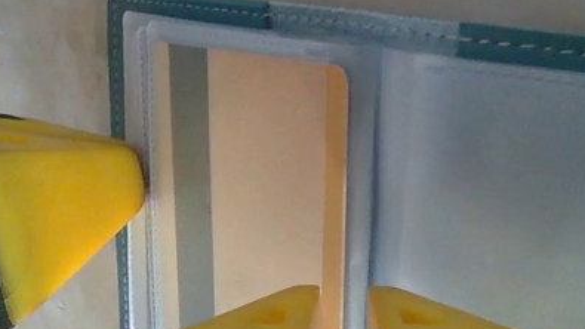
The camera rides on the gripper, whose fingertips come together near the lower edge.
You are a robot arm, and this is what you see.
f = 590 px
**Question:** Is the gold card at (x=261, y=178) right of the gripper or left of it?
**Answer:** Left

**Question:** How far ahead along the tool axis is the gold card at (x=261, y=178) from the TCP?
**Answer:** 0.036 m

